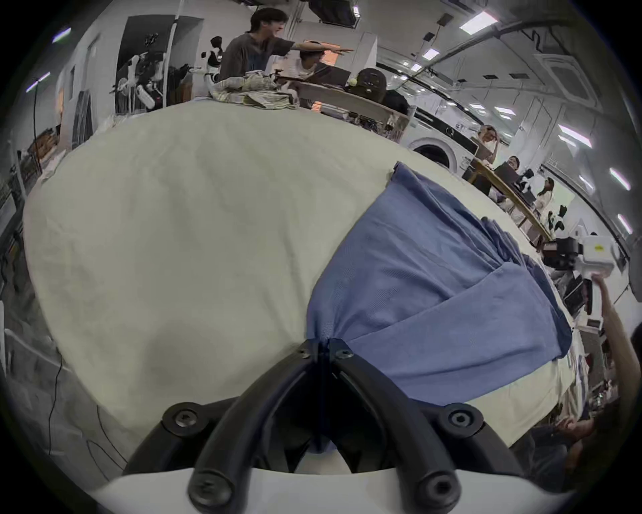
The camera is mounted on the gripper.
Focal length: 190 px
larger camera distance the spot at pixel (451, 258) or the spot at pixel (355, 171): spot at pixel (355, 171)
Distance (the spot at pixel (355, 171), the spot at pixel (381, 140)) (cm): 49
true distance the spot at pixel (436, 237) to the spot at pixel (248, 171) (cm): 23
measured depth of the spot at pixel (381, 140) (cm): 61
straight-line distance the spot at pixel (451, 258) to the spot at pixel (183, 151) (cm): 38
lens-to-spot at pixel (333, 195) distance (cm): 20
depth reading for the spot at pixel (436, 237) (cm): 21
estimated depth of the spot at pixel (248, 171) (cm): 19
